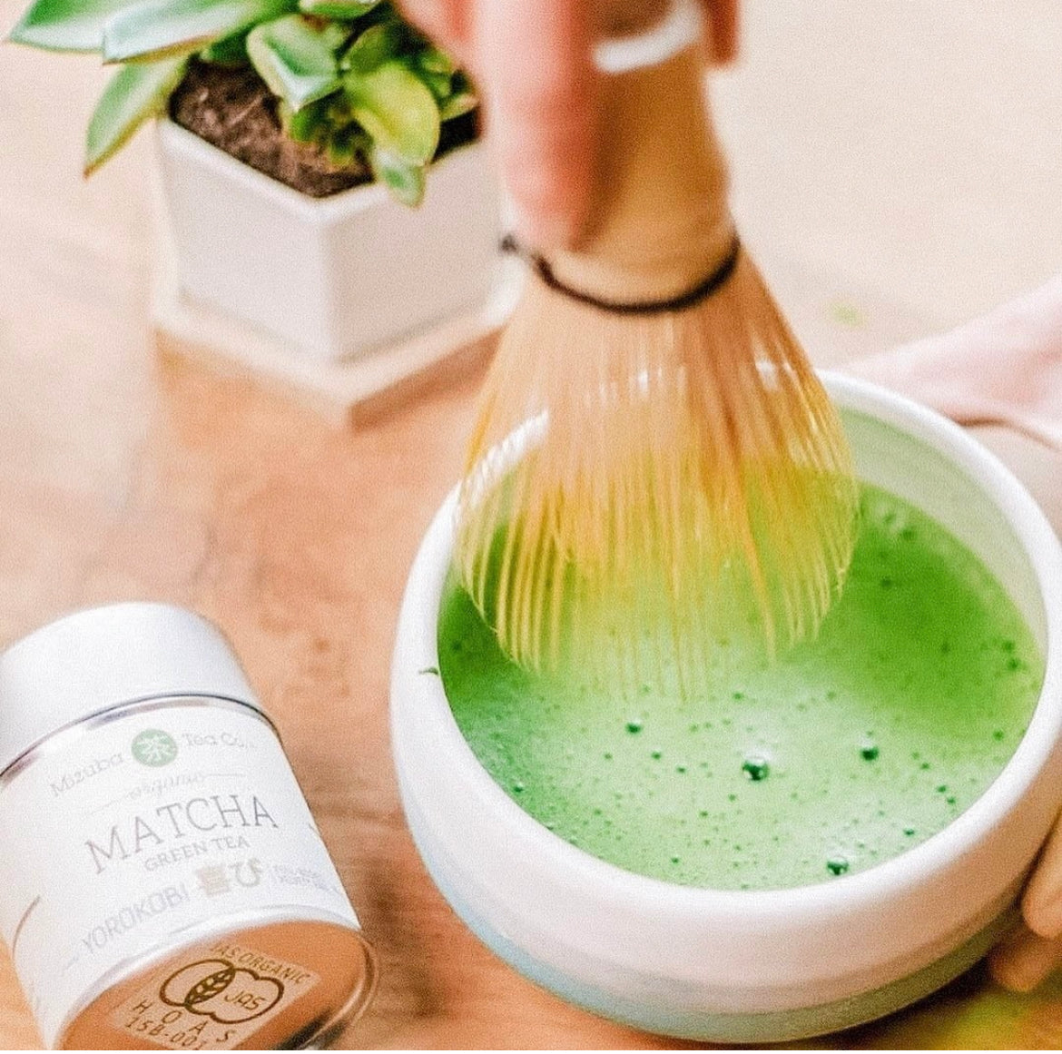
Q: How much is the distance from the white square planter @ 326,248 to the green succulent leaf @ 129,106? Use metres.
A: 0.056
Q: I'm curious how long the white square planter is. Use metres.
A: 0.079
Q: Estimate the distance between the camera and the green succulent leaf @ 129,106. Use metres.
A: 0.582
